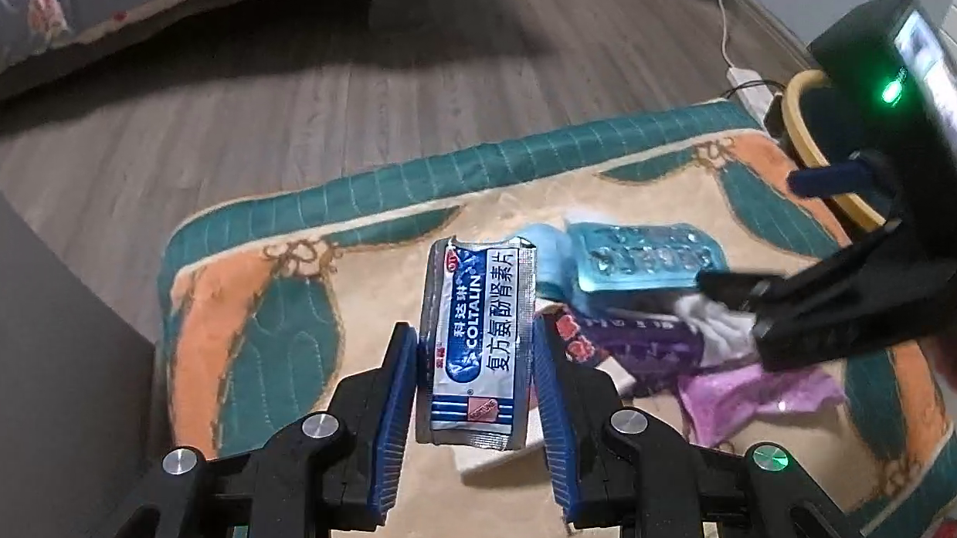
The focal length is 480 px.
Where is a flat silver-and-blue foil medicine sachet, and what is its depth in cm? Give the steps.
Pixel: (479, 345)
Opposite edges: (471, 446), (480, 244)
Size in the image = sqrt((480 - 471)**2 + (446 - 244)**2) = 202 px
Real size ~ 5.2 cm
Depth = focal length * real size / size in the image = 480 * 5.2 / 202 = 12.4 cm
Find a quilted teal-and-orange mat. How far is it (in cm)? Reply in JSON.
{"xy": [292, 326], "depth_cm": 27.3}
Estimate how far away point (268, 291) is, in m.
0.28
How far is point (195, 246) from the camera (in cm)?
30.2
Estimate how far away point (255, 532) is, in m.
0.05
